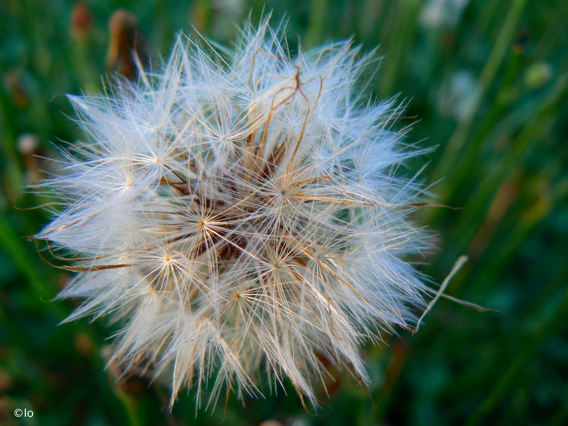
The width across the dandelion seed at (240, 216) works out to 4 cm.
